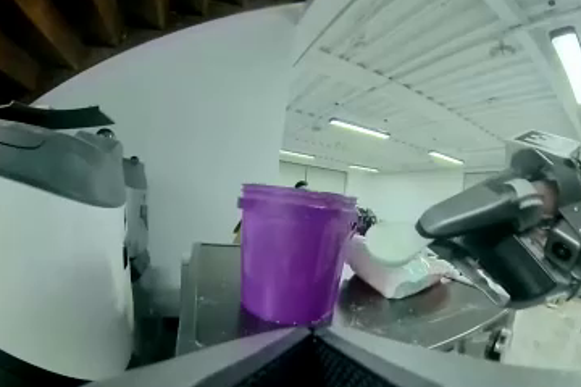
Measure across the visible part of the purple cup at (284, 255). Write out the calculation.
Actual size ~ 12.5 cm
Edge pixels: (243, 250), (342, 263)
Apparent size = sqrt((342 - 243)**2 + (263 - 250)**2) = 100 px
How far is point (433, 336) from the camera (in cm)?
27.0
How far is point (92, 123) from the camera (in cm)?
38.9
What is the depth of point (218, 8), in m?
1.263
